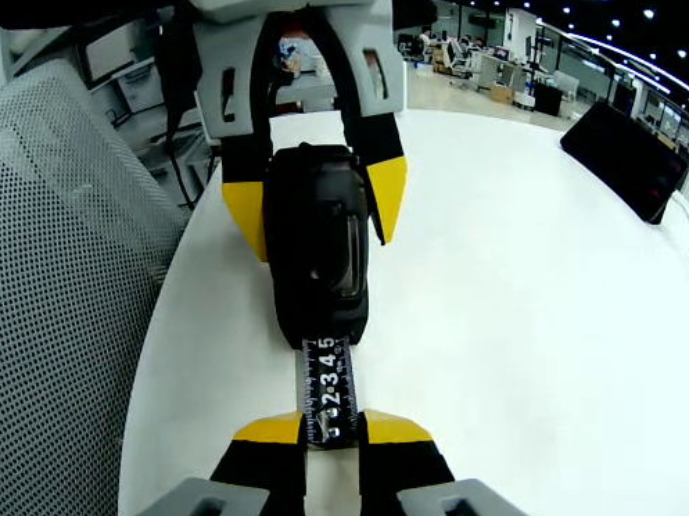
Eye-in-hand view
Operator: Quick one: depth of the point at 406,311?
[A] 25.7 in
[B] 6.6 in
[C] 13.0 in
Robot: [B]
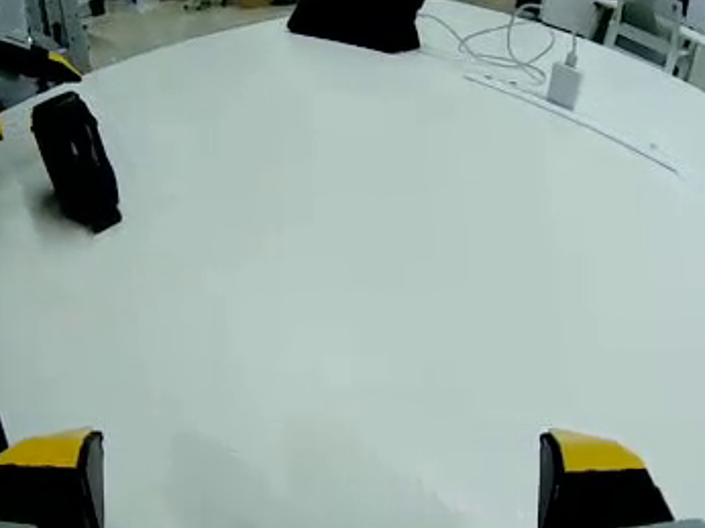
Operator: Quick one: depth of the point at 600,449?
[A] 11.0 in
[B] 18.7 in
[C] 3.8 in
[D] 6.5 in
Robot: [C]
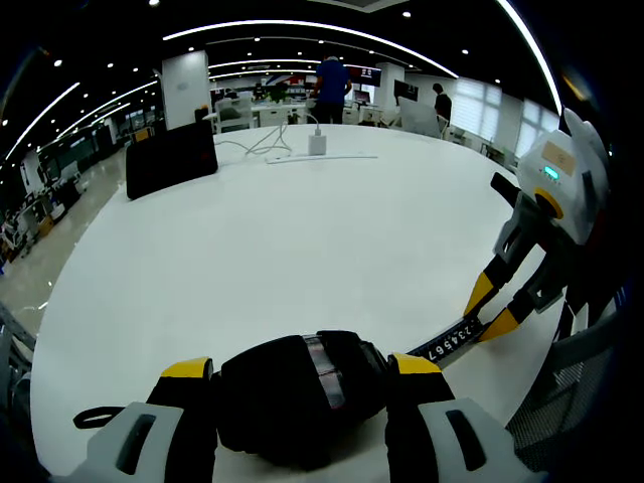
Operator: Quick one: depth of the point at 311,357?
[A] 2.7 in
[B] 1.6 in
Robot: [A]
